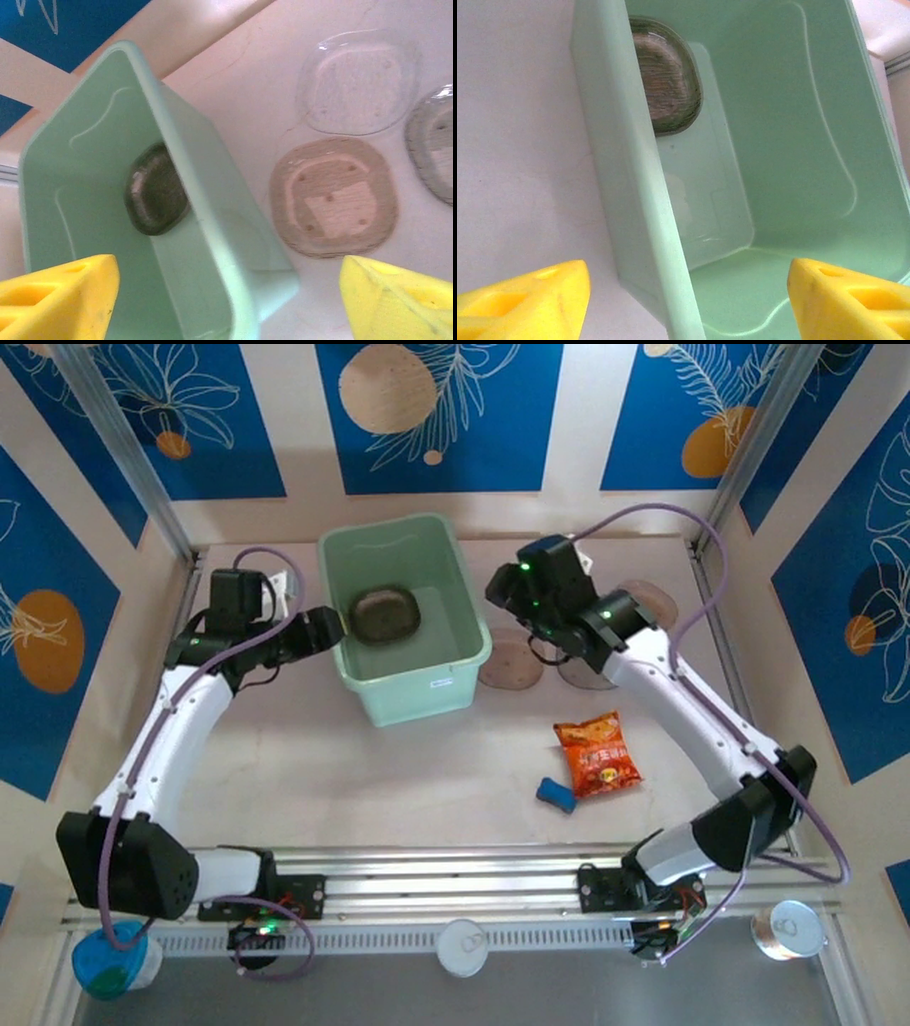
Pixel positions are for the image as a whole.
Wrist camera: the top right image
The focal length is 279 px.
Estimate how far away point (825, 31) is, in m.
0.285
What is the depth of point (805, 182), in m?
0.324
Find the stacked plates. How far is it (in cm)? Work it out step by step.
Location: (665, 78)
Edges: (657, 22), (682, 131)
Size in the image = sqrt((682 - 657)^2 + (131 - 22)^2) = 112 px
Real size ≈ 14.3 cm
Distance = focal length * real size / size in the image = 279 * 14.3 / 112 = 35.6 cm
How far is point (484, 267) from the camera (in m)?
0.242
